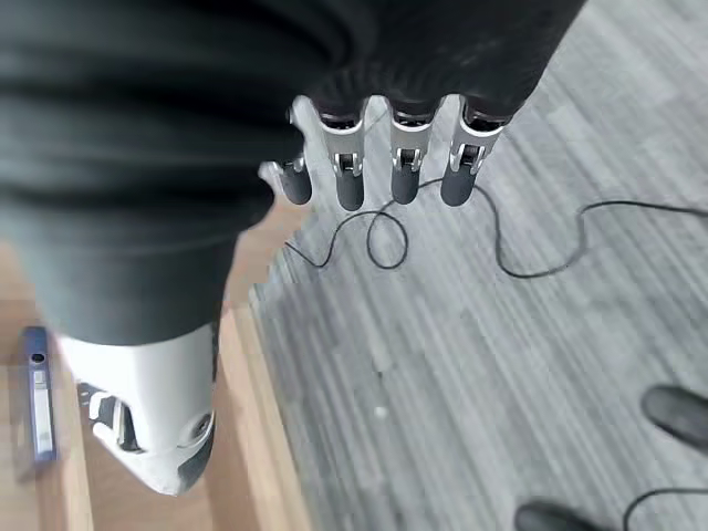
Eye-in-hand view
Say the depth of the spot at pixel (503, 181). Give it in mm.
Around 644 mm
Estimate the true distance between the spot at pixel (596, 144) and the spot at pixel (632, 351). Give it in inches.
Around 13 in
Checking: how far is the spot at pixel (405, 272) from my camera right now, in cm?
Around 77 cm
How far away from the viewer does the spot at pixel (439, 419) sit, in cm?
Around 69 cm
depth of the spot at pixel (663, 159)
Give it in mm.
Around 500 mm
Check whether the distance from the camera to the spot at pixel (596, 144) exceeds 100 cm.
No
